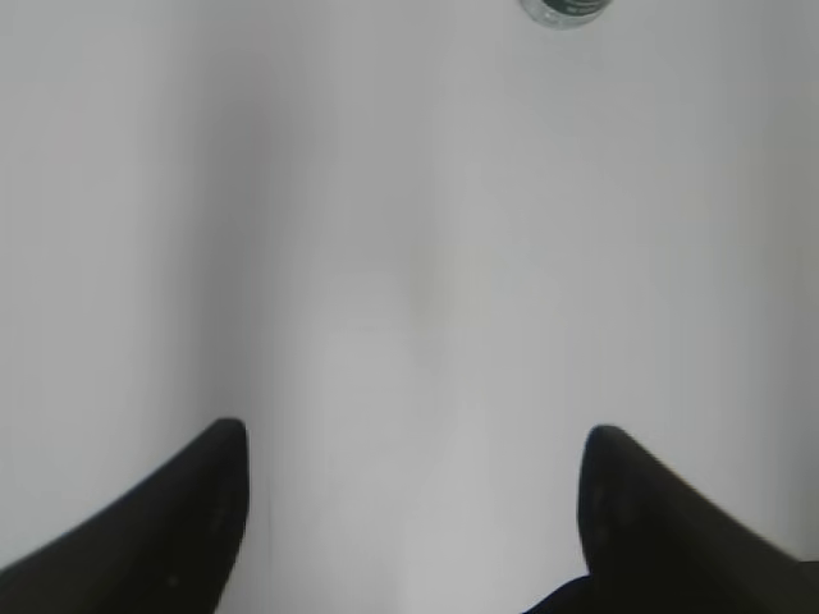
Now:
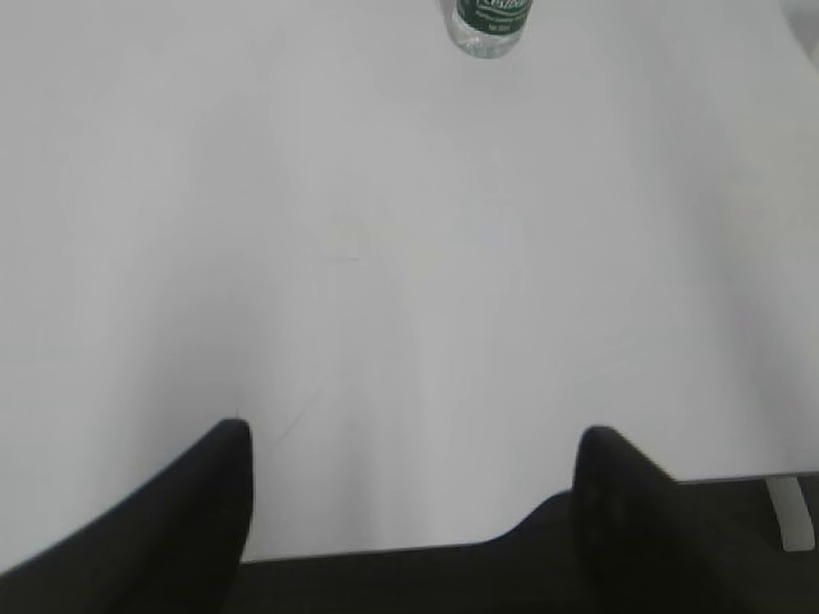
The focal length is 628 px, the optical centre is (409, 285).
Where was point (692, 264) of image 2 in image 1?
[757, 337]
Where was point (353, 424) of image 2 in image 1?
[379, 521]
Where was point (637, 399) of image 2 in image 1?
hidden
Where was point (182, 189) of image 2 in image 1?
[192, 249]
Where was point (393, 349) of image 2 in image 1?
[420, 442]
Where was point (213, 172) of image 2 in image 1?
[223, 224]
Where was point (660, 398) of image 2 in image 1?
hidden
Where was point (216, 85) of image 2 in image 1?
[218, 94]
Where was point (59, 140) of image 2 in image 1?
[49, 184]
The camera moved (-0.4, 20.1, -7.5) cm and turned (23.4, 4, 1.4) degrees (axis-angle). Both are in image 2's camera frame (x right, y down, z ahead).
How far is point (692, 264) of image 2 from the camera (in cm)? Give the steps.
In image 1: (757, 337)
Lens distortion: small
Without the rotation = (757, 337) rotated by (-23.4, -4, -1.4) degrees = (744, 604)
Disparity in y = 604 - 264 = 340 px
Pixels from centre = 604 - 285 = 319 px
Depth = (focal length * move down - pixels from centre * move ahead) / disparity = (628 * 20.1 - 319 * (-7.5)) / 340 = (12622.8 - (-2392.5)) / 340 = 15015.3 / 340 = 44.2 cm
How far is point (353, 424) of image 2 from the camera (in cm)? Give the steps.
In image 1: (379, 521)
Lens distortion: small
Without the rotation = (379, 521) rotated by (-23.4, -4, -1.4) degrees = (330, 896)
Disparity in y = 896 - 424 = 472 px
Pixels from centre = 896 - 285 = 611 px
Depth = (focal length * move down - pixels from centre * move ahead) / disparity = (628 * 20.1 - 611 * (-7.5)) / 472 = (12622.8 - (-4582.5)) / 472 = 17205.3 / 472 = 36.5 cm
